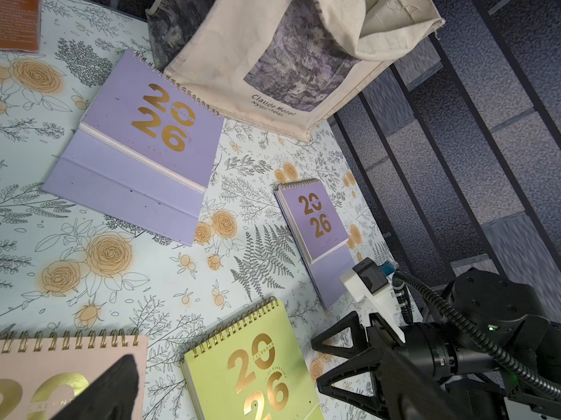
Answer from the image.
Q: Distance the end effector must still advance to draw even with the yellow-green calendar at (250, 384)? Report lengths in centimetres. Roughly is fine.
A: About 11cm
